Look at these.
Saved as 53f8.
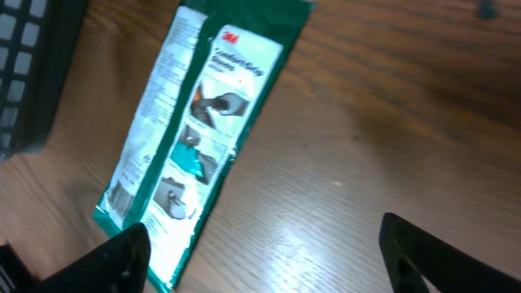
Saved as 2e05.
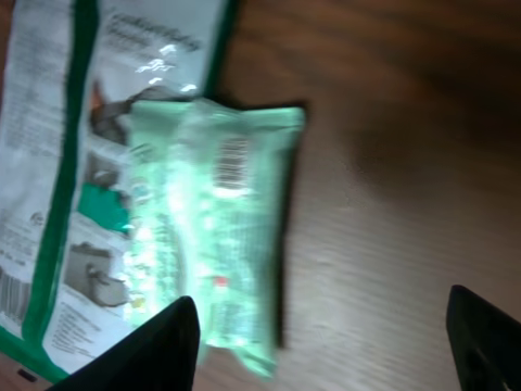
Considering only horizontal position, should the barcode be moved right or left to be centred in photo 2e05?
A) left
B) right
B
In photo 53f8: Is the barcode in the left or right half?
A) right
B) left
B
